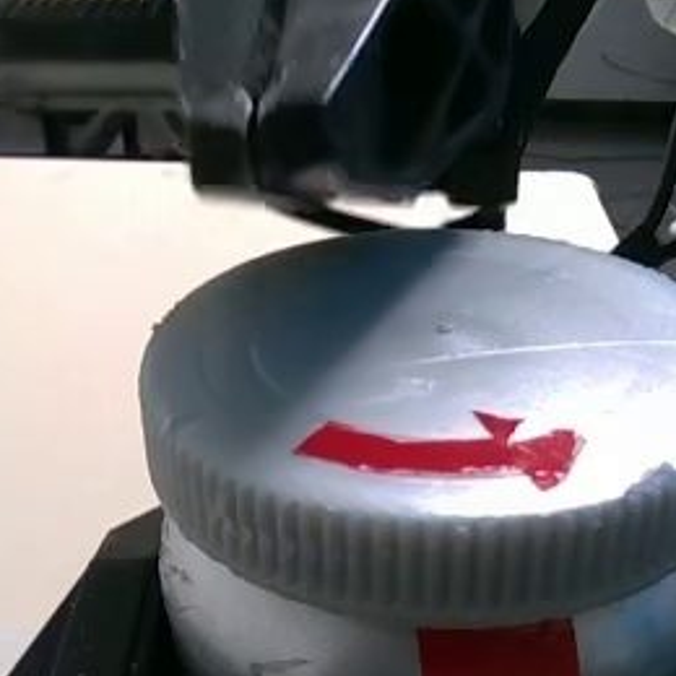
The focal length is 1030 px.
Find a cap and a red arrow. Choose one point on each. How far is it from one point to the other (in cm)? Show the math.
Cap: pixel (448, 430), depth ≈ 8.9 cm
Red arrow: pixel (547, 456), depth ≈ 8.6 cm
Gap in the image plane ≈ 0.8 cm
Depth gap = 8.9 − 8.6 = 0.3 cm
Straight-line distance = √(gap in the image plane² + depth gap²) = √(0.8² + 0.3²) = 0.9 cm
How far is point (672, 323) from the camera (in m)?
0.105
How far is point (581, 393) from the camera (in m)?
0.094
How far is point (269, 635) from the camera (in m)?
0.092
